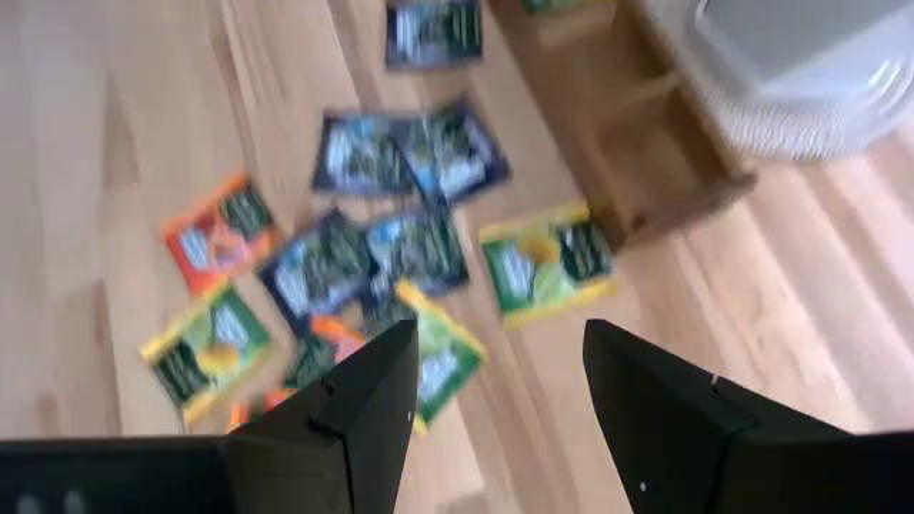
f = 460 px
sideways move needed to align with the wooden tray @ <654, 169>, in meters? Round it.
0.11 meters right, roughly.
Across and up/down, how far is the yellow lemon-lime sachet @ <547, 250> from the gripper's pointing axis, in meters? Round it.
Shift 0.04 meters right and 0.05 meters down.
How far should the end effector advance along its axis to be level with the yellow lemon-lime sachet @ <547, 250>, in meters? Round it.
0.19 meters ahead.
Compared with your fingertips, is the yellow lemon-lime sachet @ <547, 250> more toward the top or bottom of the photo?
The yellow lemon-lime sachet @ <547, 250> is nearer the top of the photo than the fingertips.
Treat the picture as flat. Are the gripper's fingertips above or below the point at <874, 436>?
The gripper's fingertips appear above the point at <874, 436> in the picture.
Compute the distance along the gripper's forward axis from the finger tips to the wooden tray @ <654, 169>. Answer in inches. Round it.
The wooden tray @ <654, 169>: 8 inches.
